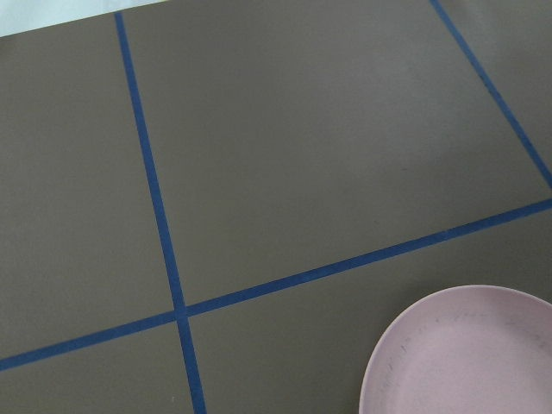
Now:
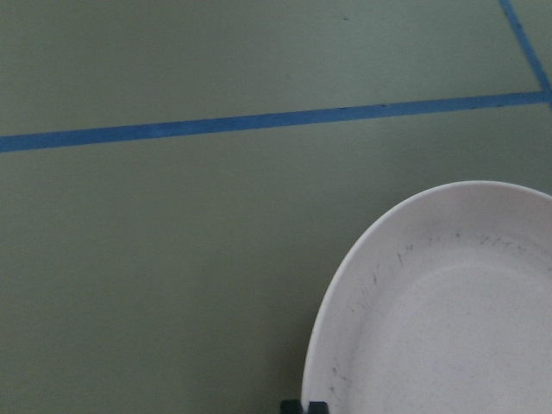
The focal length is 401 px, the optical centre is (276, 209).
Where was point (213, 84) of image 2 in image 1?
[331, 237]
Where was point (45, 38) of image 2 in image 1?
[226, 225]
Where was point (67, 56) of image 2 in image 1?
[242, 235]
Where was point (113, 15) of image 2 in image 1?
[260, 200]
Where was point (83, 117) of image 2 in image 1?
[262, 276]
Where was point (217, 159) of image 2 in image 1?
[345, 290]
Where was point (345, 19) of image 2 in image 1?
[406, 168]
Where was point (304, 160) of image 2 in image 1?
[399, 281]
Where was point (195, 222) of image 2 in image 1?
[341, 334]
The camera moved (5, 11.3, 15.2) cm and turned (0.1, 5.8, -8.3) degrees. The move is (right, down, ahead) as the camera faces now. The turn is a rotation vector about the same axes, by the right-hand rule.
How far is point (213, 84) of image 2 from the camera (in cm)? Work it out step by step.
Same point in image 1: (331, 237)
Lens distortion: small
Without the rotation = (331, 237) rotated by (-0.1, -5.8, 8.3) degrees = (286, 242)
Parallax in y = 242 - 84 = 158 px
Pixels from centre = 242 - 209 = 33 px
Depth = (focal length * move down - pixels from centre * move ahead) / parallax = (401 * 11.3 - 33 * 15.2) / 158 = (4531.3 - 501.6) / 158 = 4029.7 / 158 = 25.5 cm
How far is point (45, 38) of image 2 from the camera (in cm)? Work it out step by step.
Same point in image 1: (226, 225)
Lens distortion: small
Without the rotation = (226, 225) rotated by (-0.1, -5.8, 8.3) degrees = (182, 216)
Parallax in y = 216 - 38 = 178 px
Pixels from centre = 216 - 209 = 7 px
Depth = (focal length * move down - pixels from centre * move ahead) / parallax = (401 * 11.3 - 7 * 15.2) / 178 = (4531.3 - 106.4) / 178 = 4424.9 / 178 = 24.9 cm
